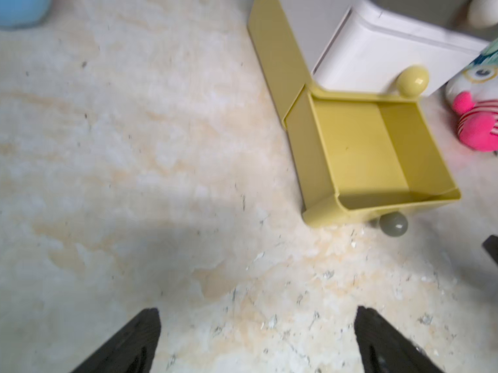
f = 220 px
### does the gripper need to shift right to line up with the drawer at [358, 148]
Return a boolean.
True

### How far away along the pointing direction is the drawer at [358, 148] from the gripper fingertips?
10.2 inches from the fingertips.

